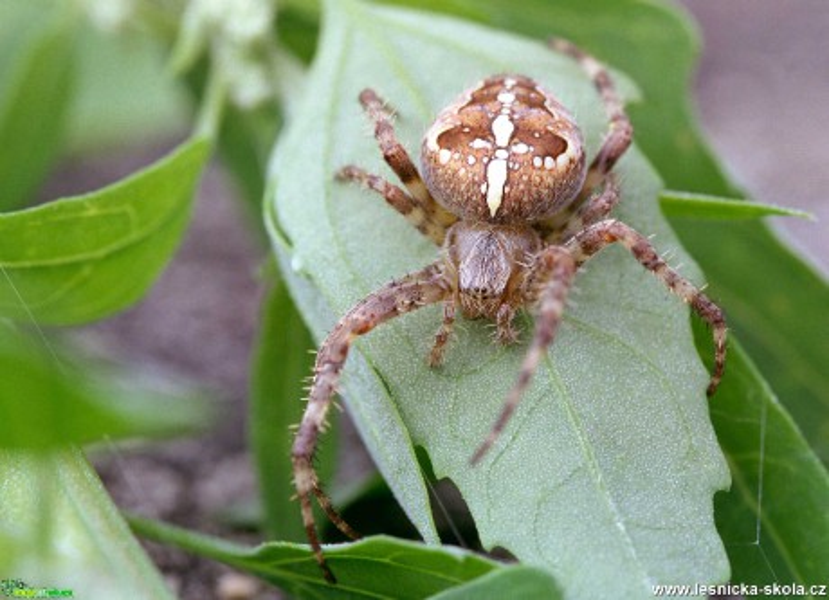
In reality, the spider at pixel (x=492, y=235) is 2.6 cm wide.
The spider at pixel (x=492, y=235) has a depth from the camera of 10.6 cm.
